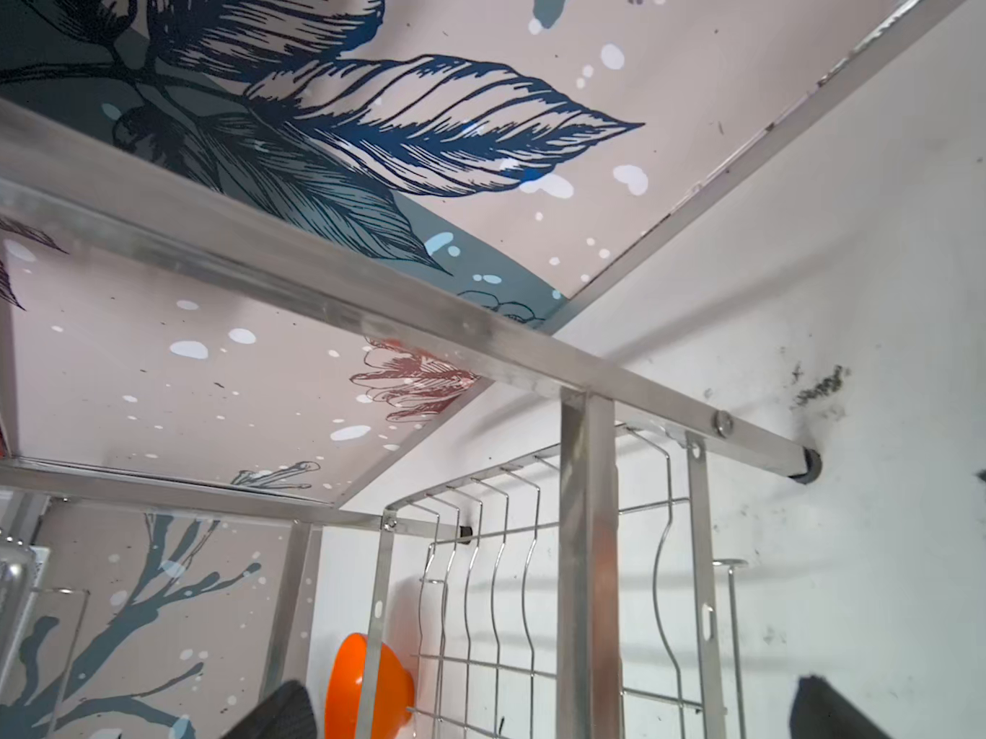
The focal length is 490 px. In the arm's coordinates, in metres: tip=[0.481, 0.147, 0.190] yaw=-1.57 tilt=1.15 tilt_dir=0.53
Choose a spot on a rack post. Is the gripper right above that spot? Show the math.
Rack post: pixel (586, 636)
Spot straight below the gripper: (867, 683)
Gap right in the image: about -0.022 m
Gap up in the image: about 0.013 m
Image right, in the arm's axes = (cos(yaw), sin(yaw)) = (cos(-1.57), sin(-1.57)) = (0.001, -1.000)
Image up, in the arm's axes = (-sin(yaw), cos(yaw)) = (1.000, 0.001)
Move = gap right * image right + gap up * image up = -0.022 * (0.001, -1.000) + 0.013 * (1.000, 0.001) = (0.013, 0.022) m
Target = tip + move = (0.481, 0.147) + (0.013, 0.022) = (0.494, 0.169) m
Distance to move = sqrt(0.013^2 + 0.022^2) = 0.026 m
Lined up (within 0.02 m)? 0.026 >= 0.02, so no
